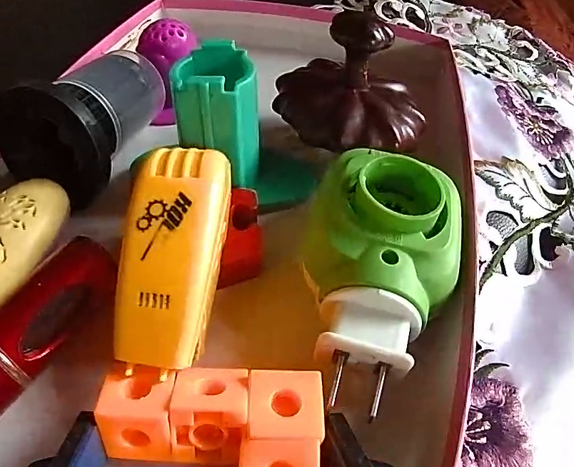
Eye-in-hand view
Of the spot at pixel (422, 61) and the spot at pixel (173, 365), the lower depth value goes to the spot at pixel (173, 365).
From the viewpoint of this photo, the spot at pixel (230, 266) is 14.4 cm away.
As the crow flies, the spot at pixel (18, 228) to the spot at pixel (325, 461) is 12.3 cm.
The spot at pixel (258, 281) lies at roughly 15.4 cm from the camera.
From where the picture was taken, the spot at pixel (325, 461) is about 9.7 cm away.
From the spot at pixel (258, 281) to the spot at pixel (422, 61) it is 17.9 cm.
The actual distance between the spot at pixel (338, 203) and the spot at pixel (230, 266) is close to 4.2 cm.
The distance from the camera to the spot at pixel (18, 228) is 13.1 cm.
